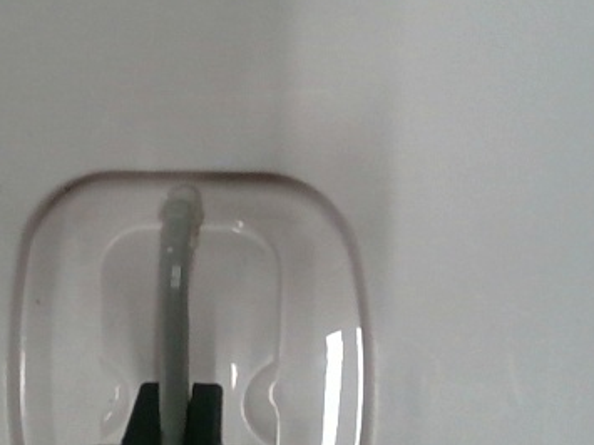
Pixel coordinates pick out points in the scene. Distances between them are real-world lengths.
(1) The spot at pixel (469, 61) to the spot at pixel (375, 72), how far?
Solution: 2 centimetres.
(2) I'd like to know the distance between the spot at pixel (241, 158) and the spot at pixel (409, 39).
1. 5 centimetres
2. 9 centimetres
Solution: 1
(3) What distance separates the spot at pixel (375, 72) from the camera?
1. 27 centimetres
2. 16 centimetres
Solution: 2
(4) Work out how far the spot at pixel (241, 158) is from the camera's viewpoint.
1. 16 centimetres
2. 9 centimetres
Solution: 1
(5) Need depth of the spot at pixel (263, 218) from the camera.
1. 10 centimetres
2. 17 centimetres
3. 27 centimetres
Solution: 2
